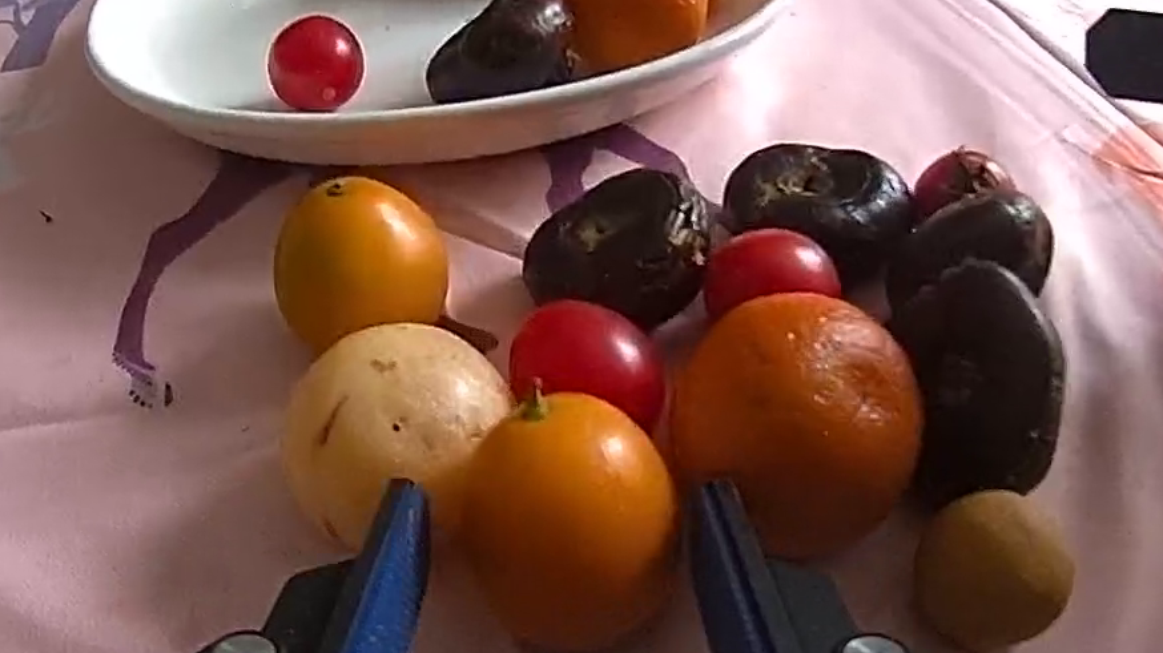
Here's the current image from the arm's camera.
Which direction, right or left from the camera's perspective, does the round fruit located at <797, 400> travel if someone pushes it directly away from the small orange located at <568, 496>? Right
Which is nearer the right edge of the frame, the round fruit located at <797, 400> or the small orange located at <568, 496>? The round fruit
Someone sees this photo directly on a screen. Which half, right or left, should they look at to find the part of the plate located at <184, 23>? Left
